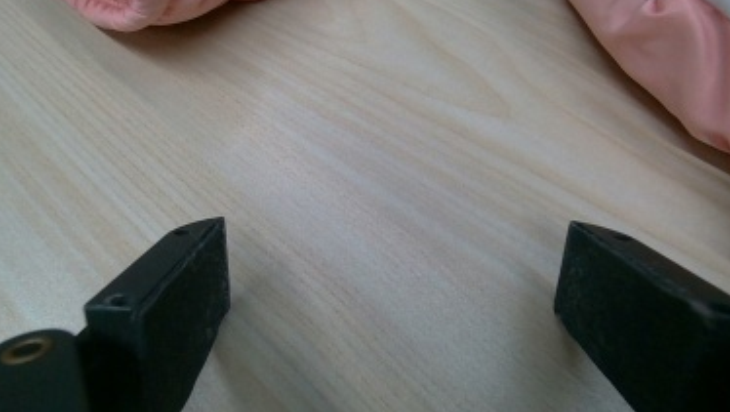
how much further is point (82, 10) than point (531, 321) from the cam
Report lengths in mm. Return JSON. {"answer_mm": 33}
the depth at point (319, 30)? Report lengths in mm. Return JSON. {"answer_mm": 152}
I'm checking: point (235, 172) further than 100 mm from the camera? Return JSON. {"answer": true}
